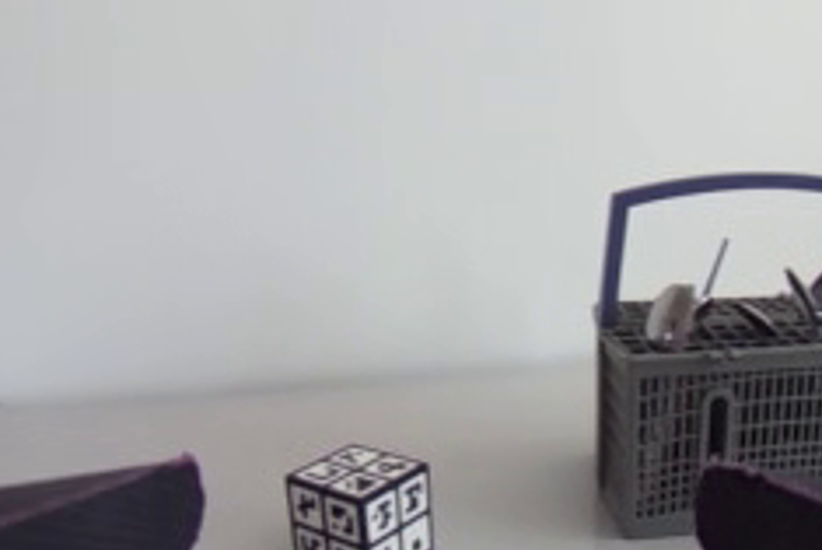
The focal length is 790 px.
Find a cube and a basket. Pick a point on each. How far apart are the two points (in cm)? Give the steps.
Cube: pixel (355, 516), depth ~ 41.6 cm
Basket: pixel (767, 415), depth ~ 45.0 cm
Offset across the image ~ 24.8 cm
Depth offset = 45.0 - 41.6 = 3.4 cm
Distance = sqrt(offset across the image**2 + depth offset**2) = sqrt(24.8**2 + 3.4**2) = 25.0 cm
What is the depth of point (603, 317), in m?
0.517
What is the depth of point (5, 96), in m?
0.706
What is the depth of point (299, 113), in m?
0.762
